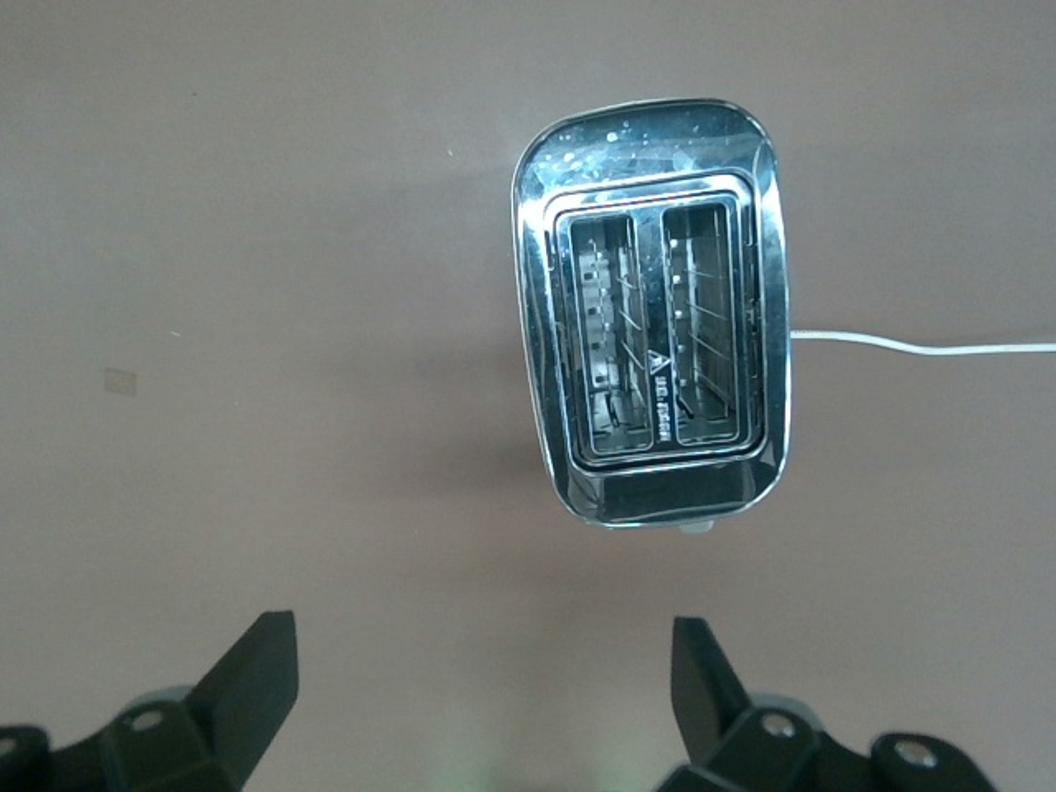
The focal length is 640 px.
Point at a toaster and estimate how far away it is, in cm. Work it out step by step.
Position in the image: (652, 311)
Edges: (640, 102), (669, 524)
Size in pixels = √((669 − 640)² + (524 − 102)²) = 423 px
Actual size ≈ 24.8 cm
Depth = focal length × actual size / size in pixels = 640 × 24.8 / 423 = 37.5 cm
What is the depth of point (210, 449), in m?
0.595
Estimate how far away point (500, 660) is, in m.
0.640
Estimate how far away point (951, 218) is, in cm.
52.7
